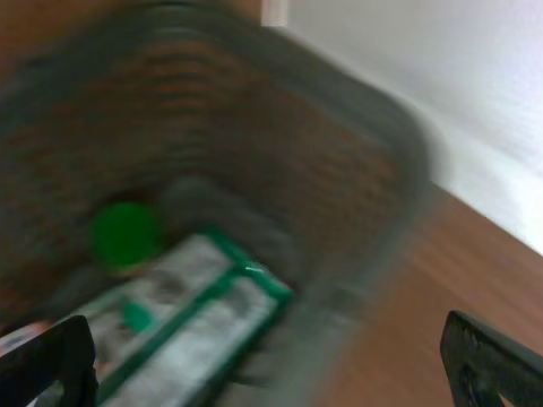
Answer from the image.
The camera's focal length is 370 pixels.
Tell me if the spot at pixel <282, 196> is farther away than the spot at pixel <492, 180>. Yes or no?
No.
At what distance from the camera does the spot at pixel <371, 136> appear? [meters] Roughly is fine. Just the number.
0.28
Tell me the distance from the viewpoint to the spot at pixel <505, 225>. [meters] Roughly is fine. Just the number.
0.58
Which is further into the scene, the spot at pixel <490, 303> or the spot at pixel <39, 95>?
spot at pixel <490, 303>
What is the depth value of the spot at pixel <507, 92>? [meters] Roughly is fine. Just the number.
0.45
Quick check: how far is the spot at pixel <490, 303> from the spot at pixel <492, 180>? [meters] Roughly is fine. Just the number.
0.18
